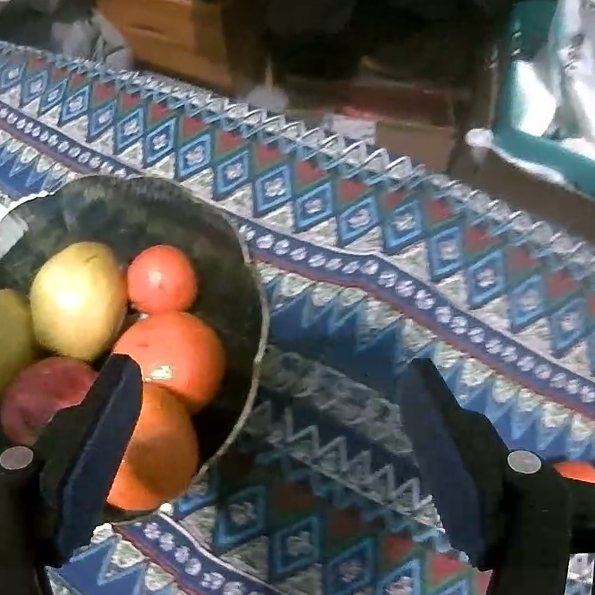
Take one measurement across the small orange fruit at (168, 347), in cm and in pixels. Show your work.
Physical span ≈ 5.9 cm
Opposite edges: (137, 322), (219, 388)
Span in pixels = √((219 − 137)² + (388 − 322)²) = 105 px
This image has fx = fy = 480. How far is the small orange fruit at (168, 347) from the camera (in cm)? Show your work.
Distance = focal length × physical span / span in pixels = 480 × 5.9 / 105 = 27.0 cm
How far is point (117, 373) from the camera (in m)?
0.105
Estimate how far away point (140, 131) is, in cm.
39.3
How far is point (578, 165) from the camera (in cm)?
38.5
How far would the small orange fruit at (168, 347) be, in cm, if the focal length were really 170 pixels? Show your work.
Distance = focal length × physical span / span in pixels = 170 × 5.9 / 105 = 9.6 cm
